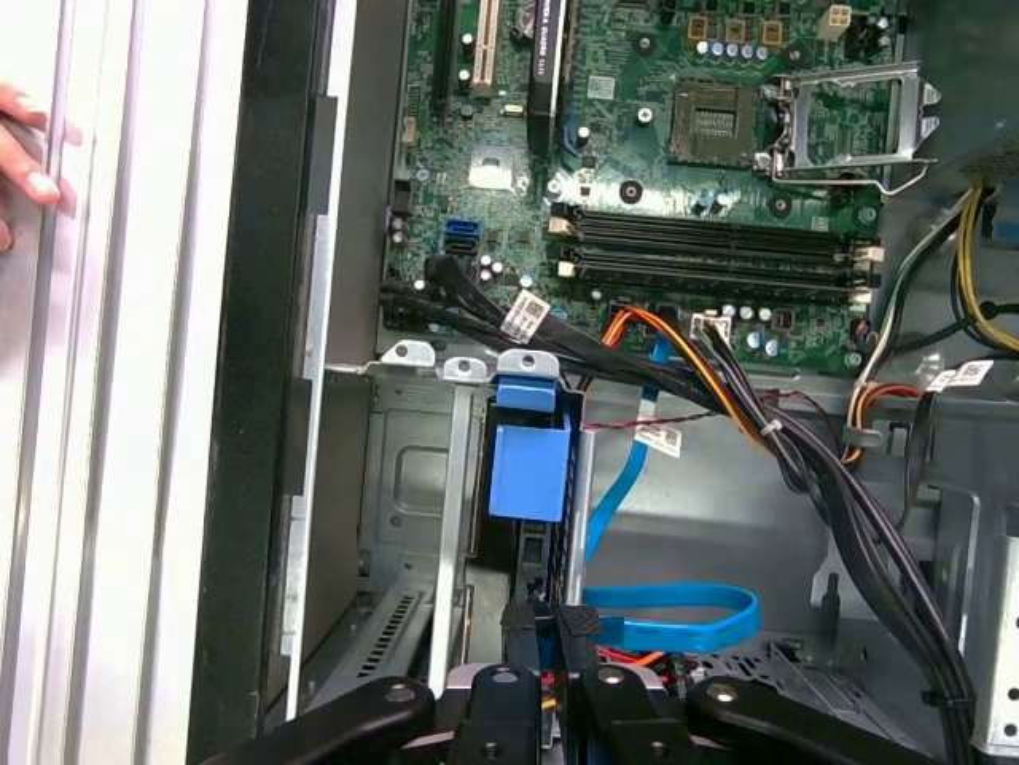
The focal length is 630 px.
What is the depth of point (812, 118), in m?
0.315
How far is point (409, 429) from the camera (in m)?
0.337
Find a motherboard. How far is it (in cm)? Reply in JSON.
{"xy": [593, 147], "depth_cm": 32.0}
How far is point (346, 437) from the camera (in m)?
0.288
